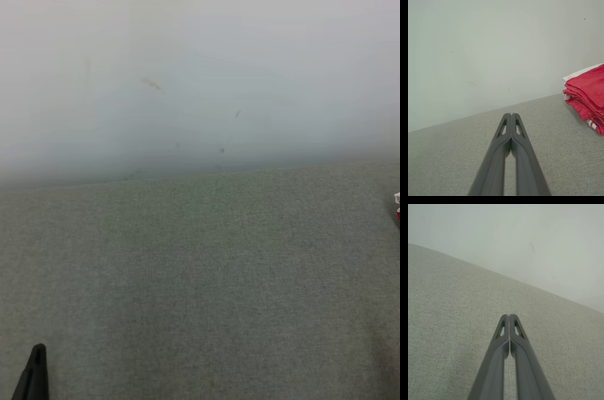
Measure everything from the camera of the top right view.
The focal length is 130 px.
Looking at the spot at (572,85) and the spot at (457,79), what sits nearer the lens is the spot at (572,85).
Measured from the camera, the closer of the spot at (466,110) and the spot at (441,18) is the spot at (441,18).
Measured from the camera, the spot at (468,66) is 64.6 cm away.
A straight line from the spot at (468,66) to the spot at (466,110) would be 23.3 cm long.
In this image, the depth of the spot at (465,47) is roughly 61.9 cm.
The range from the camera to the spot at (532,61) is 60.2 cm.
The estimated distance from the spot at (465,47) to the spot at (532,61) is 29.9 cm.
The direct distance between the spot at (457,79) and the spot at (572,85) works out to 54.7 cm.
